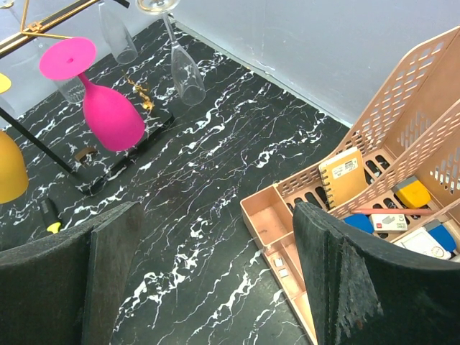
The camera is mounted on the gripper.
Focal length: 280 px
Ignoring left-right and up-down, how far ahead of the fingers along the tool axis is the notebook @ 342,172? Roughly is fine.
~23 cm
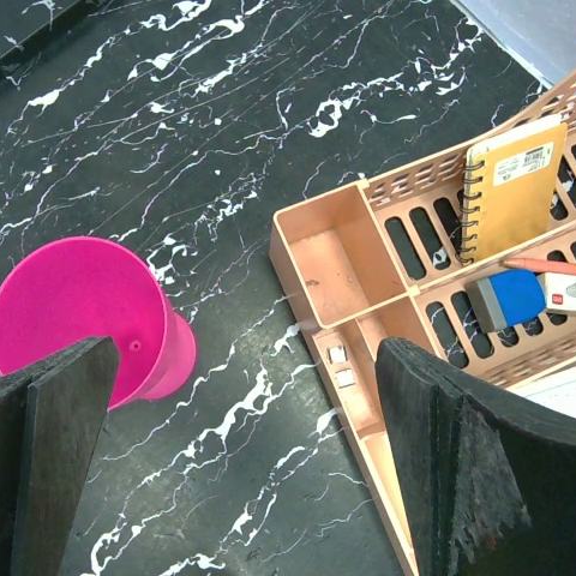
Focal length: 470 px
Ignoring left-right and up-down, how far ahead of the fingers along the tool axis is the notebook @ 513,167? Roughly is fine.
~20 cm
